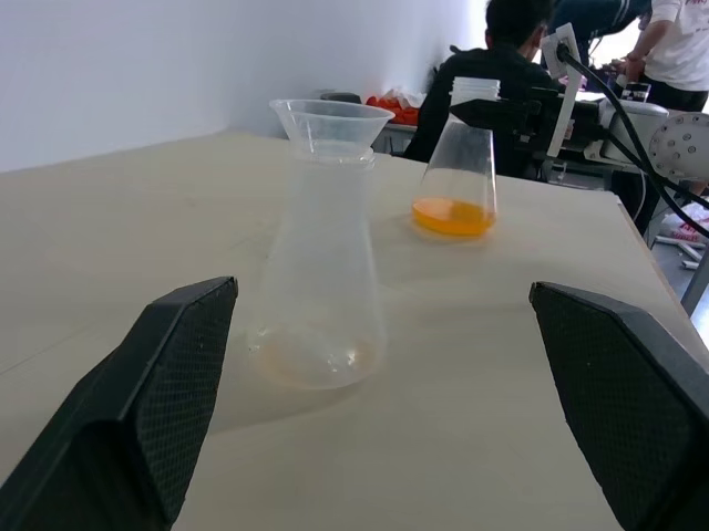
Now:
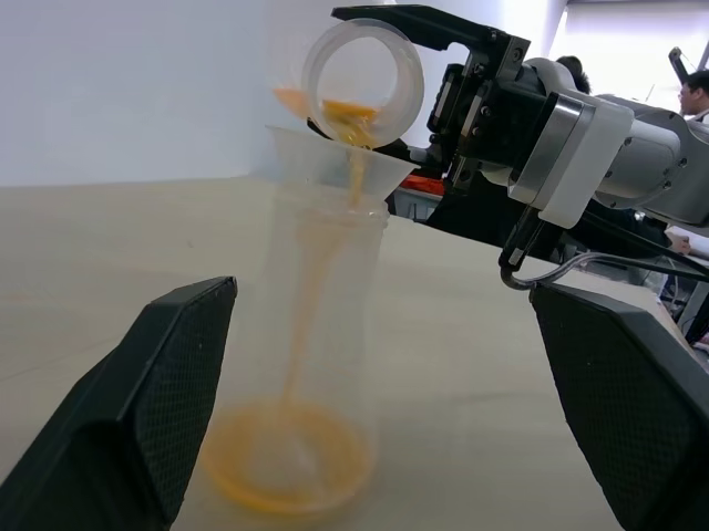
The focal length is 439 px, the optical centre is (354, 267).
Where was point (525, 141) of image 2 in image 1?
moved
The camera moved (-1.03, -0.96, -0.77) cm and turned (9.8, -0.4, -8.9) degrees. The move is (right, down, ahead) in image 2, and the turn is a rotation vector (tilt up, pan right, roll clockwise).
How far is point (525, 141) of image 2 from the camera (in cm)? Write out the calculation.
In image 1: it moved, so can't triangulate
Depth ≈ 18.5 cm
